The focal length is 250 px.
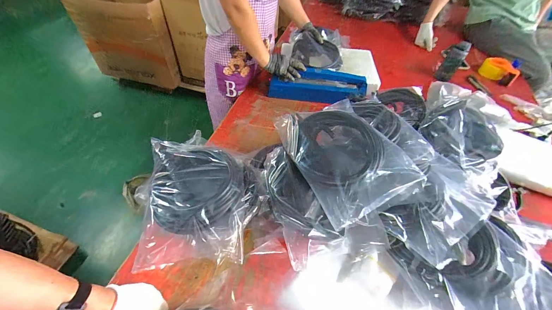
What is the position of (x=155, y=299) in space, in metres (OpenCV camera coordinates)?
(-0.249, 0.298, 0.519)

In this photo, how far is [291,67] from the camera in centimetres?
94.2

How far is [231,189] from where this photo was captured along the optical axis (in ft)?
1.96

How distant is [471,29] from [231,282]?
2.00 metres

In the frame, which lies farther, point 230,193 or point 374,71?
point 374,71

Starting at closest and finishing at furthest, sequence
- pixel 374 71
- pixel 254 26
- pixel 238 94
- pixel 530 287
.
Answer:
pixel 530 287 → pixel 254 26 → pixel 238 94 → pixel 374 71

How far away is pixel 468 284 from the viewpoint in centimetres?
50.1

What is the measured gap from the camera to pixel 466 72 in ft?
4.24

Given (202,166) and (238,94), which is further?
(238,94)

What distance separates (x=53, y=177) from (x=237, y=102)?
4.678ft

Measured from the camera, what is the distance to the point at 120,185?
1.69 metres

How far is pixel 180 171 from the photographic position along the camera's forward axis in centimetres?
61.5

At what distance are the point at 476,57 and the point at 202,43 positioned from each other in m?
1.73

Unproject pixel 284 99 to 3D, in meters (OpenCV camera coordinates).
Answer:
(0.036, -0.235, 1.059)

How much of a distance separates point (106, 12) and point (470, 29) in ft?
7.43

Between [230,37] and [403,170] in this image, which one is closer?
[403,170]

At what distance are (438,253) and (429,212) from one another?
3.68 inches

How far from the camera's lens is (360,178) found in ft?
1.92

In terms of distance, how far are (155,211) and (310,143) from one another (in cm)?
40.0

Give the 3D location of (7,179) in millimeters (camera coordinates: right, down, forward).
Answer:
(-1642, 152, 1544)

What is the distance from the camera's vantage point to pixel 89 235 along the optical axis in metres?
1.46

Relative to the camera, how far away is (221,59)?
959 millimetres

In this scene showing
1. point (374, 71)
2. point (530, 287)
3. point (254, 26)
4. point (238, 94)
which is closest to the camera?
point (530, 287)
